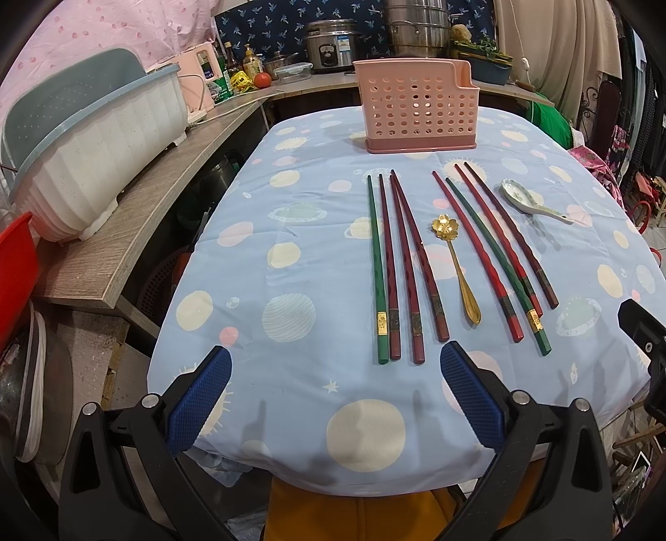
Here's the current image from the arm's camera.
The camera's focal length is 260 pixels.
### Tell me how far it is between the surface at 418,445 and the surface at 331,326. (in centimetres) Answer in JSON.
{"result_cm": 11.1}

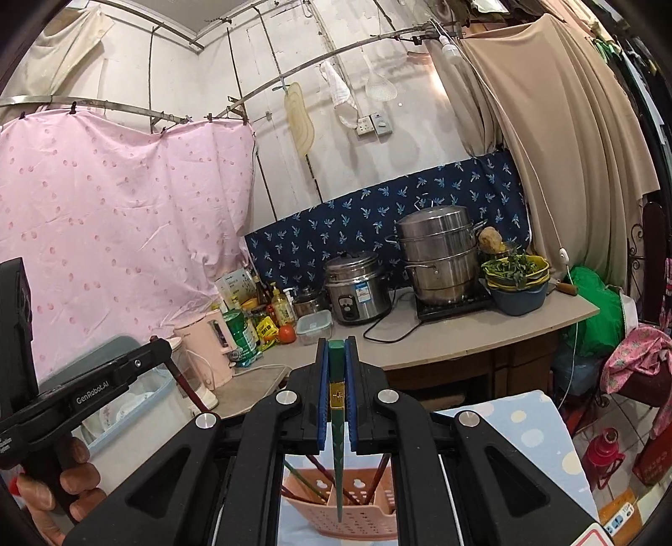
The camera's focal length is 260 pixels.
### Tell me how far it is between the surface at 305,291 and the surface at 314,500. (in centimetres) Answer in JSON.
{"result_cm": 102.8}

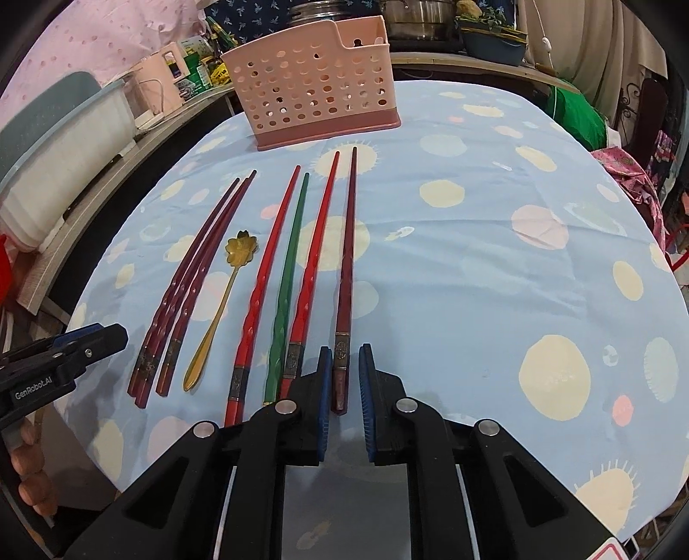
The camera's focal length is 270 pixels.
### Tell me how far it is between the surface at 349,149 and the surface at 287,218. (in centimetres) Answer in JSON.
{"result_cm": 11.1}

